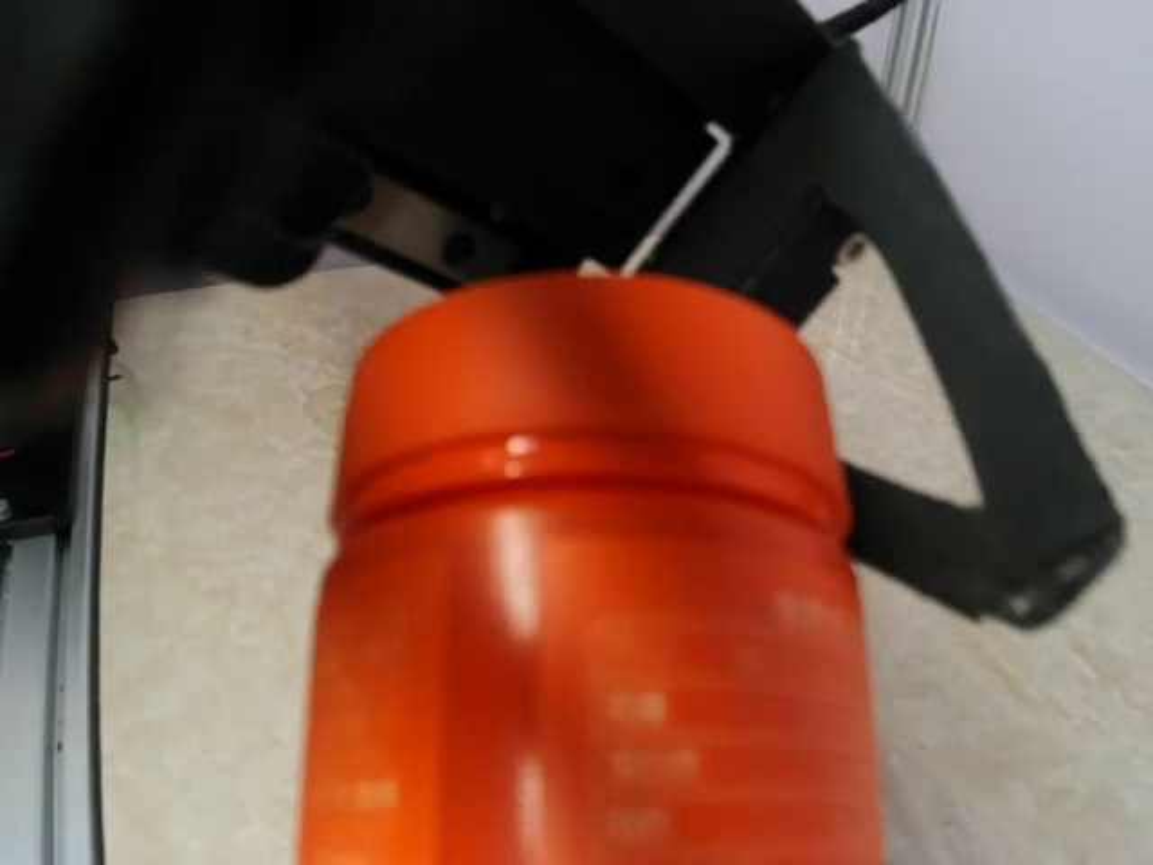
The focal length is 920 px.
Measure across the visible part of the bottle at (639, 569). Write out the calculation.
Real size: about 4.4 cm
Opposite edges: (330, 569), (849, 569)
Apparent size = 849 - 330 = 519 px
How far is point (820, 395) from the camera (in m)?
0.08
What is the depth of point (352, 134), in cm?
10.0
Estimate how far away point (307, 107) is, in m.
0.09
